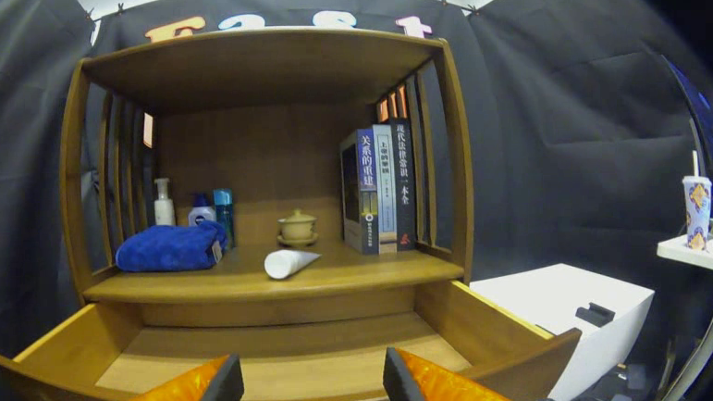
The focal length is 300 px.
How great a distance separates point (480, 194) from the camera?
1.099 meters

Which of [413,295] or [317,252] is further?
[317,252]

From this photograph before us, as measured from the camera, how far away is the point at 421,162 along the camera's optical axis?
0.536 meters

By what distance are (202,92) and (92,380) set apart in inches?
23.83

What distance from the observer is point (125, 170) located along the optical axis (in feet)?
1.469

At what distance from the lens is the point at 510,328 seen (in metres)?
0.261

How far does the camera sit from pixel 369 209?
523mm

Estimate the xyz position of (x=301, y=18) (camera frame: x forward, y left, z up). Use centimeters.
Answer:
(111.5, 20.5, 94.9)

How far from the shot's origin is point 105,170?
371mm

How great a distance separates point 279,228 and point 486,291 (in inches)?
20.62

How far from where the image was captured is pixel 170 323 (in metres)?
0.401

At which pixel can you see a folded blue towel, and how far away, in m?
[168, 248], 0.403 m

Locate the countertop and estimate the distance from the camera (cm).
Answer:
(352, 269), 41.7 cm

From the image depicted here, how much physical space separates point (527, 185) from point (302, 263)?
3.499ft

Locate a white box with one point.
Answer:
(573, 308)

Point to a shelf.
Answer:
(707, 255)

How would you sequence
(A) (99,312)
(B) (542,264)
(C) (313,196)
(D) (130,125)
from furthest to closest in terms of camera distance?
(B) (542,264) → (C) (313,196) → (D) (130,125) → (A) (99,312)

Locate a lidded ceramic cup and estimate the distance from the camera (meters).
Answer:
(297,227), 0.608 meters

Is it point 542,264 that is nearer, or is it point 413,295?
point 413,295

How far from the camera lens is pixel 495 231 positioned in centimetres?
110.4

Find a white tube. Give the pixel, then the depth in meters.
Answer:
[288,263], 0.374 meters

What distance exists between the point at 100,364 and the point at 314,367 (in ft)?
0.999

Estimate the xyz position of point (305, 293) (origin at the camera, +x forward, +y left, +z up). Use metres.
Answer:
(0.341, 0.059, -0.126)
